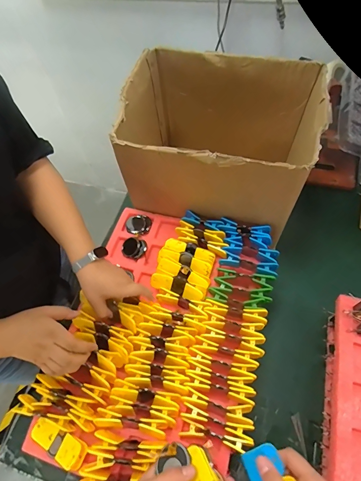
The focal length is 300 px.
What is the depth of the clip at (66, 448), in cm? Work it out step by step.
Edge pixels: (32, 428), (82, 462)
True size ≈ 9.8 cm
Size in pixels = √((82 − 32)² + (462 − 428)²) = 60 px
Depth = focal length × true size / size in pixels = 300 × 9.8 / 60 = 49.0 cm
